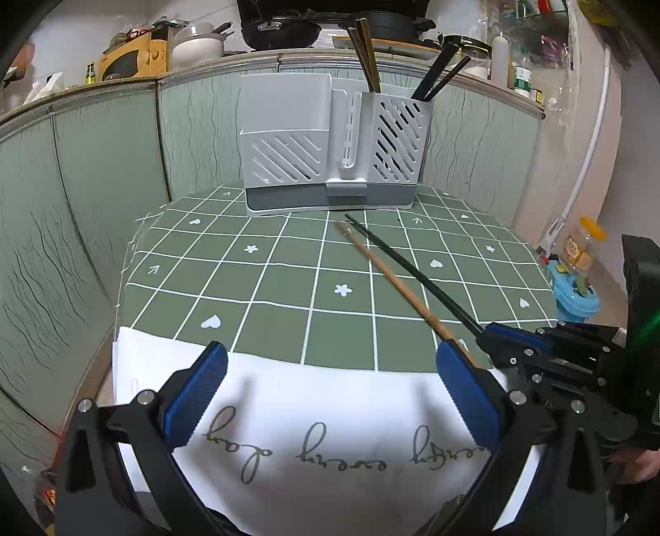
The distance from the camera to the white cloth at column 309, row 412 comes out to 129 mm.
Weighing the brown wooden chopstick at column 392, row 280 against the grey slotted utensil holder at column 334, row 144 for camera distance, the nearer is the brown wooden chopstick.
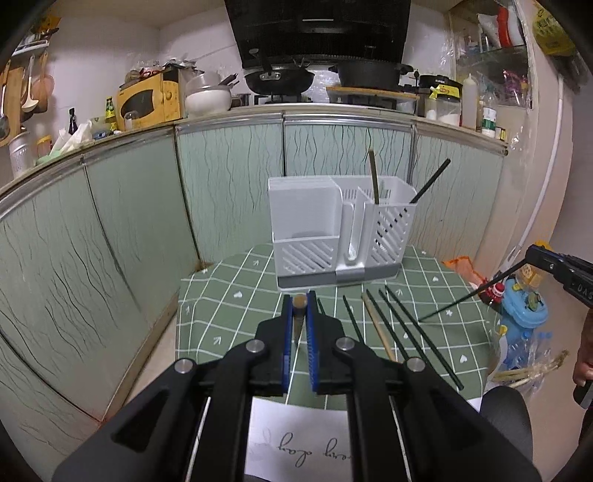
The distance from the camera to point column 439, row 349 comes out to 276 mm.
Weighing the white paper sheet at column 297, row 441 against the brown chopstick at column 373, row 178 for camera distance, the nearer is the white paper sheet.
